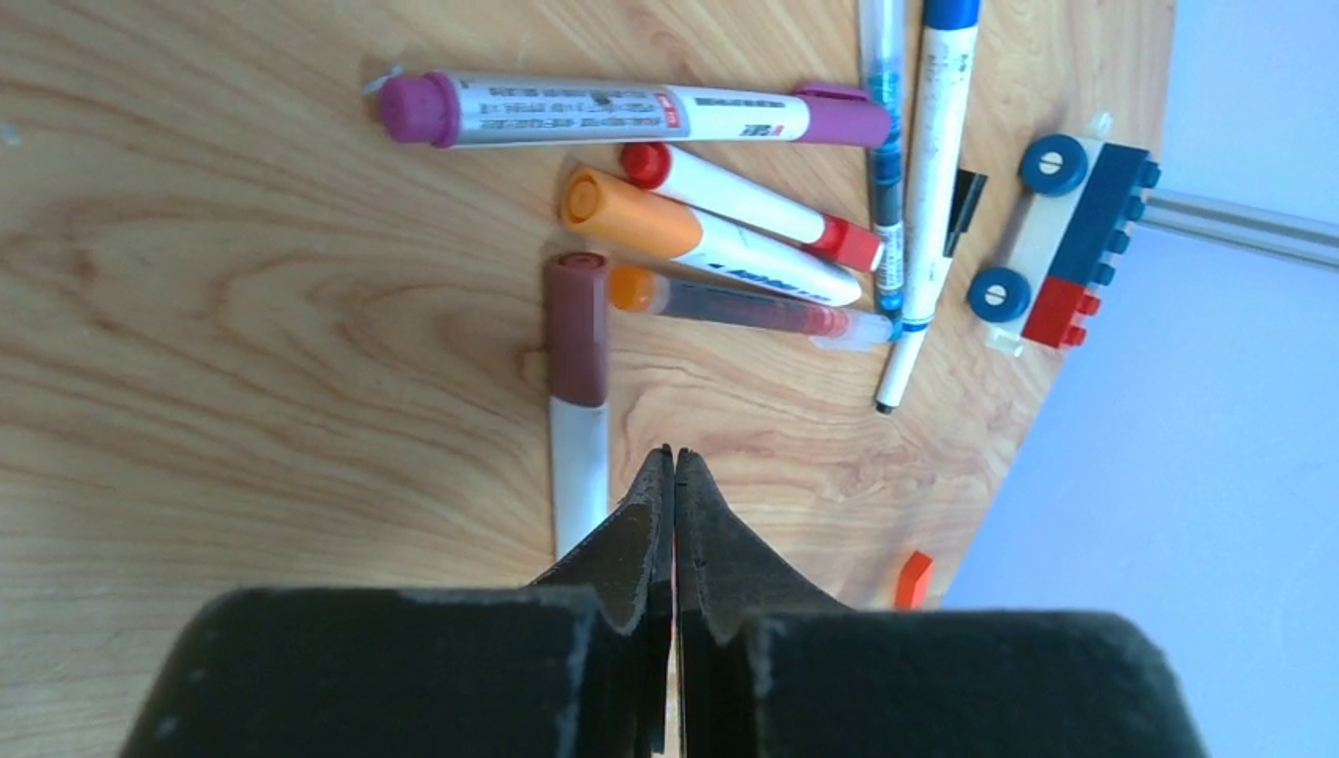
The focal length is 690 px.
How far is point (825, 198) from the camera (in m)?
0.202
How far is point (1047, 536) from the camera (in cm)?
68.1
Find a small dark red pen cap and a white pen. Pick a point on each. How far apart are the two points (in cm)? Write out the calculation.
Small dark red pen cap: pixel (578, 269), depth ≈ 13.4 cm
White pen: pixel (951, 56), depth ≈ 20.0 cm
Gap in the image plane ≈ 12.5 cm
Depth gap = 20.0 - 13.4 = 6.6 cm
Distance = sqrt(gap in the image plane^2 + depth gap^2) = sqrt(12.5^2 + 6.6^2) = 14.1 cm
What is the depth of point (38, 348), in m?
0.081
